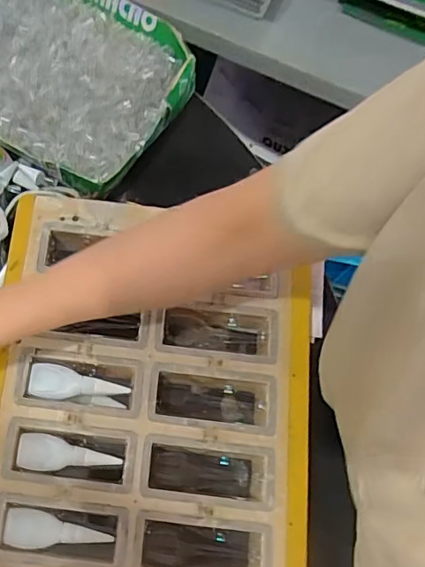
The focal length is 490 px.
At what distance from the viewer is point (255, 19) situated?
63.9 cm

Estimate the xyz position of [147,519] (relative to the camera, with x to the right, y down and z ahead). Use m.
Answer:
(-0.052, 0.187, 0.357)

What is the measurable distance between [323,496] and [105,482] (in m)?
0.189

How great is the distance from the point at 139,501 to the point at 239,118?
0.677 m

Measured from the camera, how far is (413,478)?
24.7 cm

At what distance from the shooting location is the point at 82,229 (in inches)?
17.94

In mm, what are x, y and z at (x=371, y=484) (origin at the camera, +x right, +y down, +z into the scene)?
(82, 112, 276)

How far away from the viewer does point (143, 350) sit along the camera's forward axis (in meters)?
0.417

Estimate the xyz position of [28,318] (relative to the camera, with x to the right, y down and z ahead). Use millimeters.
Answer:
(-135, 27, 337)

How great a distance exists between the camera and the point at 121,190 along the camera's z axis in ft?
1.750

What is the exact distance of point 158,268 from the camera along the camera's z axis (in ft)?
1.177

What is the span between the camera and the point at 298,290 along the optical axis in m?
0.472

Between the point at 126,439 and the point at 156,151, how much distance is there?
0.313 m

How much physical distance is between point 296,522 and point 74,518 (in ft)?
0.577

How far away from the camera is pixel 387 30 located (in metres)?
0.642

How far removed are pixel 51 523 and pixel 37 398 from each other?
0.102 metres

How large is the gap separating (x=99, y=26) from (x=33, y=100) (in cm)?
10.9

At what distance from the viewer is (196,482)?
0.387m
